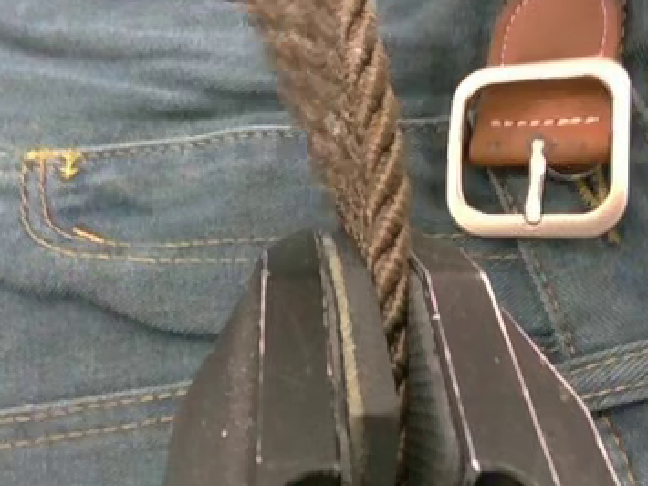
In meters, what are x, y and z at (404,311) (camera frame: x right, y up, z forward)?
(0.008, -0.007, 0.074)

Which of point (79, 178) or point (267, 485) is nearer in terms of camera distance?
point (267, 485)

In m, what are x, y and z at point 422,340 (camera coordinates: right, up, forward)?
(0.009, -0.009, 0.070)

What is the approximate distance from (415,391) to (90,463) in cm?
13.4

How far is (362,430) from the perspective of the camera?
0.063 metres

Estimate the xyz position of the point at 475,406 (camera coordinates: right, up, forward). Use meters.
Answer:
(0.013, -0.014, 0.063)

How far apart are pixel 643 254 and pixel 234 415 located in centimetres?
13.5

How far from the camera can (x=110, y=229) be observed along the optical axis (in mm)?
197

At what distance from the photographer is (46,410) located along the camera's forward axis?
0.184 metres

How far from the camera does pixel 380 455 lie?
6.4 cm

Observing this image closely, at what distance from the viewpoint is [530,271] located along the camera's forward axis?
0.552 feet

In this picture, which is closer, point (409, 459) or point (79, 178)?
point (409, 459)

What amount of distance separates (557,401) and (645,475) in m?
0.100

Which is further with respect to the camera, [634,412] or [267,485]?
[634,412]

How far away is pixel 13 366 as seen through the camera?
19.1 centimetres

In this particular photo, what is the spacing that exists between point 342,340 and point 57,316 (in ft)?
0.475

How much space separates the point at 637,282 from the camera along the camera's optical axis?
16.5 centimetres

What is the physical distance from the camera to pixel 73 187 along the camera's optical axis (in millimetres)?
206

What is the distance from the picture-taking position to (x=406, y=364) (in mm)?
71

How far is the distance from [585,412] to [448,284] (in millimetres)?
18
